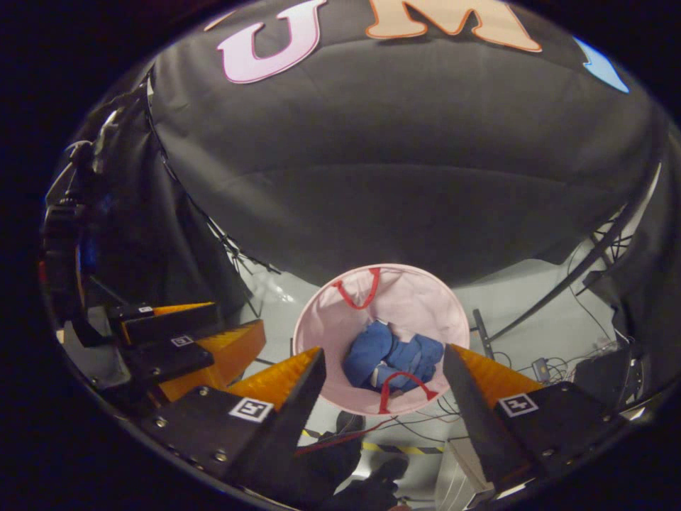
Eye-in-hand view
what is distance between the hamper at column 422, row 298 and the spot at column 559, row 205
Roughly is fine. 0.50 m
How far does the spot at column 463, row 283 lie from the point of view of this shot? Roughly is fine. 0.88 m
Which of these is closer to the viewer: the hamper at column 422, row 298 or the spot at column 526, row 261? the hamper at column 422, row 298
